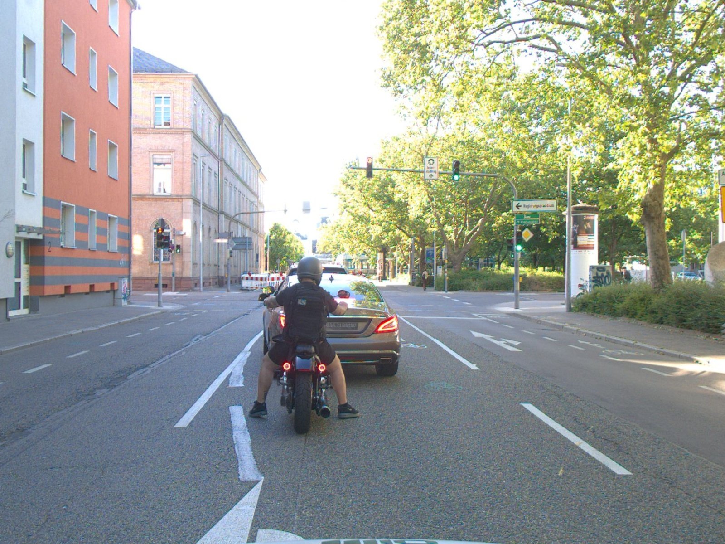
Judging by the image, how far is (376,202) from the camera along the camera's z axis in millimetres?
77472

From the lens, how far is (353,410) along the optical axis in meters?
7.59

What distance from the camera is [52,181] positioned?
22.1 meters

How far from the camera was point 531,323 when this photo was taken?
74.2 feet

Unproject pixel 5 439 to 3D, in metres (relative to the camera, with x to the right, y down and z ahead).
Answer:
(-3.39, 1.51, 6.86)

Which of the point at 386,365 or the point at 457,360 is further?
the point at 457,360

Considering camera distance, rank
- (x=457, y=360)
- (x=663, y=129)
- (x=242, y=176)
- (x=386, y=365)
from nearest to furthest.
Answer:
(x=386, y=365) → (x=457, y=360) → (x=663, y=129) → (x=242, y=176)

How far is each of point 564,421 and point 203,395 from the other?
432 cm

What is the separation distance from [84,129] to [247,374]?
688 inches

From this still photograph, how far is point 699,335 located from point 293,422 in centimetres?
1340

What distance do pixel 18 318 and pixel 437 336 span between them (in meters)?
11.6

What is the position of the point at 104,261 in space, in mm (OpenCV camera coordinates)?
(-9716, -363, 27314)

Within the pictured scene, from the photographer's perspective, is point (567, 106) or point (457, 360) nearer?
point (457, 360)

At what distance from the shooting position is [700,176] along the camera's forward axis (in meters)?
22.1

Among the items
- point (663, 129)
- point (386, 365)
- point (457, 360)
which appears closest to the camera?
point (386, 365)

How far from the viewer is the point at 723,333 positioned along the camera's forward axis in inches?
662

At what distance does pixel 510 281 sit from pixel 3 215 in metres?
39.2

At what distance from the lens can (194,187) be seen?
164 feet

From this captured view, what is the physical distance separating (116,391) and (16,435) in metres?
2.55

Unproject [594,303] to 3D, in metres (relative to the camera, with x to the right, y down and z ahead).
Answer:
(7.80, 1.01, 24.87)

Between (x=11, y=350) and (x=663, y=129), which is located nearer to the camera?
(x=11, y=350)

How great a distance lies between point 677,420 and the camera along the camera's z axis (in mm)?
7916

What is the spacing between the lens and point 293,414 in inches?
266
